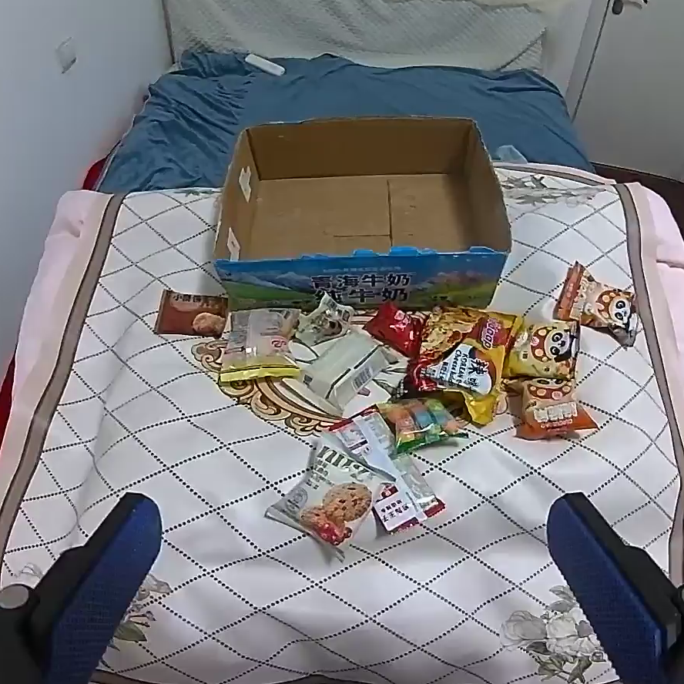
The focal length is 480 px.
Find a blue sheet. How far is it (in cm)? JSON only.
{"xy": [183, 134], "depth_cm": 129.0}
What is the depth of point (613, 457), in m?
0.444
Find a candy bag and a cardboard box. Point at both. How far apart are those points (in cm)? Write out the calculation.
Candy bag: pixel (465, 343), depth ≈ 51.8 cm
Cardboard box: pixel (358, 210), depth ≈ 66.2 cm
Gap in the image plane ≈ 22.7 cm
Depth gap = 66.2 - 51.8 = 14.4 cm
Total distance = √(gap in the image plane² + depth gap²) = √(22.7² + 14.4²) = 26.9 cm
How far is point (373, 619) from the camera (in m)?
0.393
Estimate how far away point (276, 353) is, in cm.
53.0
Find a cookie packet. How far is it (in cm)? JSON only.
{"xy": [256, 339], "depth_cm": 54.0}
